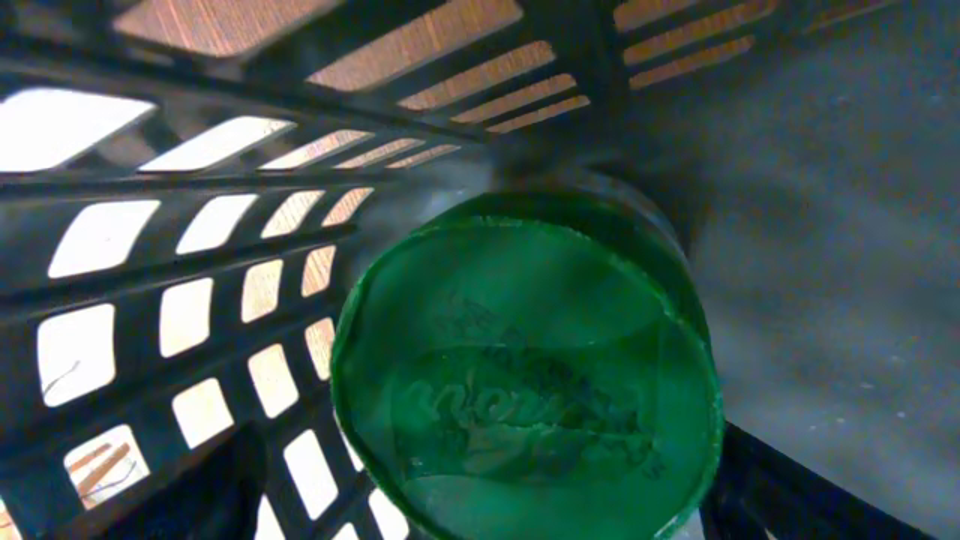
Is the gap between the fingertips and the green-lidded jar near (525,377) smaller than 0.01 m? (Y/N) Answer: N.
